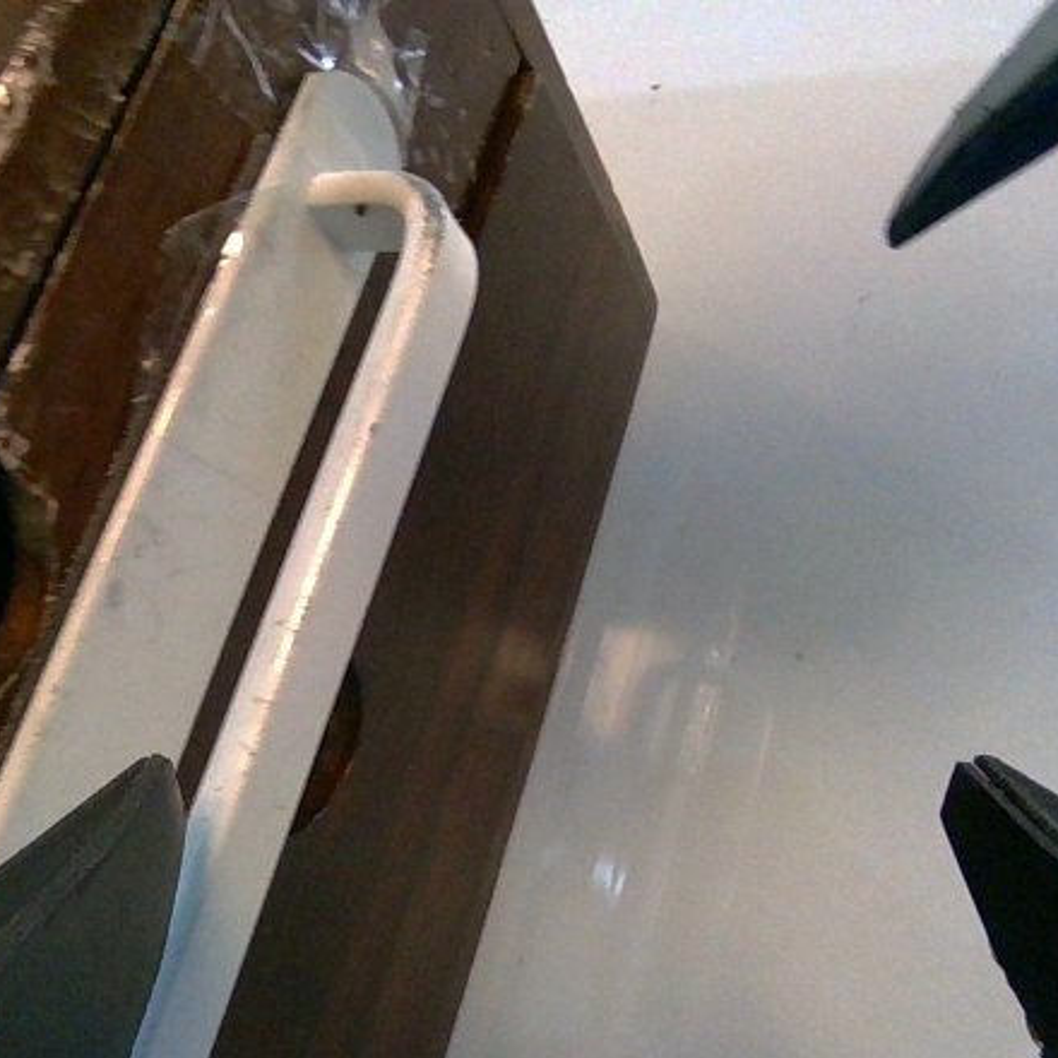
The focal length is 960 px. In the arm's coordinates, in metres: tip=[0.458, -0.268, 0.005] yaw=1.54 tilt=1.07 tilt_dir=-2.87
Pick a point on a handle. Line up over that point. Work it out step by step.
Handle: at (304, 554)
Going straight down, the gripper lands at: (818, 948)
Error right in the picture ≈ -0.036 m
Error up in the picture ≈ 0.033 m
Picture right, in the arm's axes = (cos(yaw), sin(yaw)) = (cos(1.54), sin(1.54)) = (0.031, 1.000)
Picture up, in the arm's axes = (-sin(yaw), cos(yaw)) = (-1.000, 0.031)
Move = error right × picture right + error up × picture up = -0.036 × (0.031, 1.000) + 0.033 × (-1.000, 0.031) = (-0.034, -0.035) m
Goal = tip + move = (0.458, -0.268) + (-0.034, -0.035) = (0.424, -0.303) m
Length of the move = √((-0.034)² + (-0.035)²) = 0.049 m
Lined up before the move (within 0.02 m)? 0.049 ≥ 0.02, so no
